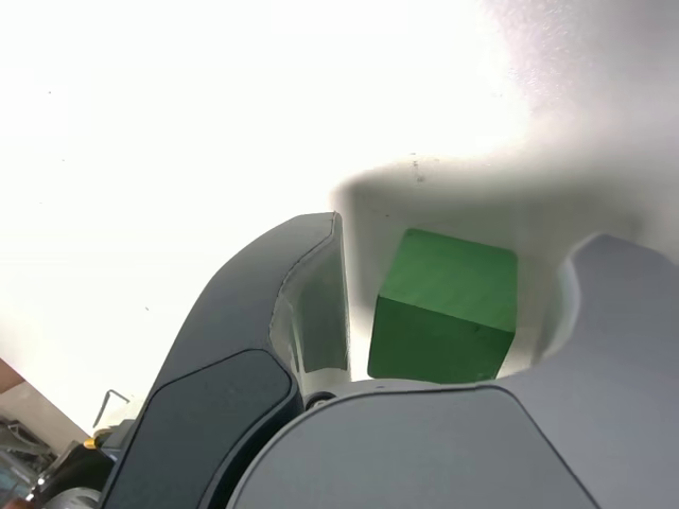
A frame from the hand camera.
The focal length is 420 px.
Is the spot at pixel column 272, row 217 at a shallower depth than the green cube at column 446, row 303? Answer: No
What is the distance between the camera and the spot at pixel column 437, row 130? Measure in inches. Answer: About 5.0 in
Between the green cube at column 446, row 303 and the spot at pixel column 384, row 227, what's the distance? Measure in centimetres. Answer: About 4.4 cm
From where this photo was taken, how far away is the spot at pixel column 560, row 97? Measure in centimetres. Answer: About 11.1 cm
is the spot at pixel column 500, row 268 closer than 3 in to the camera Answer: No
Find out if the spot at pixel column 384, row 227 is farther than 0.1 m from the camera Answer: Yes
